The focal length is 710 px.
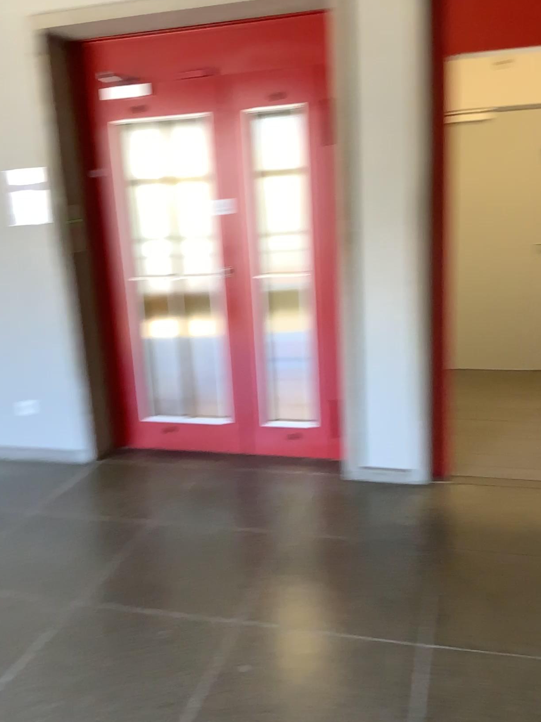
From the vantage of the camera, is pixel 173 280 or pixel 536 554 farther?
pixel 173 280

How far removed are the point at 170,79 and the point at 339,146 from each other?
105 centimetres

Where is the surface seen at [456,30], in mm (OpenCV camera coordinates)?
(858, -1524, 3260)

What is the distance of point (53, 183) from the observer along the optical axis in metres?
3.90

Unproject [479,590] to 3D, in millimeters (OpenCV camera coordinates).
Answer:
(793, 870, 2698)

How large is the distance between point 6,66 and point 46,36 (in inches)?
12.1

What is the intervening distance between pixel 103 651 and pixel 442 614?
1.21 meters

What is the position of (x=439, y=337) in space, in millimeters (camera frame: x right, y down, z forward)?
(843, -119, 3533)

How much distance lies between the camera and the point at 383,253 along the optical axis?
11.5 feet

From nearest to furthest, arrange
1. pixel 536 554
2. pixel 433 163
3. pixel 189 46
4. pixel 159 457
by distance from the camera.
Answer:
pixel 536 554, pixel 433 163, pixel 189 46, pixel 159 457

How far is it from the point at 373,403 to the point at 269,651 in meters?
1.59

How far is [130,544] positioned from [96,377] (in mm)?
1373

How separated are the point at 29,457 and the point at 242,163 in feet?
7.29

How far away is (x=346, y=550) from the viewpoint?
3.06m

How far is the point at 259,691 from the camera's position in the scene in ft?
7.32

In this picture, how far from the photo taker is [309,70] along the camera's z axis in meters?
3.61

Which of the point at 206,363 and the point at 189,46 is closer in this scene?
the point at 189,46

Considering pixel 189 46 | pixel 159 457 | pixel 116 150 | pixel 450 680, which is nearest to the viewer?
pixel 450 680

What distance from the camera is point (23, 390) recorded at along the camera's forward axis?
4.34 metres

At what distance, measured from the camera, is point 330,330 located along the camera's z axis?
392cm

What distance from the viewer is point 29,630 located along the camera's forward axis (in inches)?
103

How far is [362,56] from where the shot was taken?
3302 mm

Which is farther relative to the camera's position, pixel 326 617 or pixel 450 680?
pixel 326 617
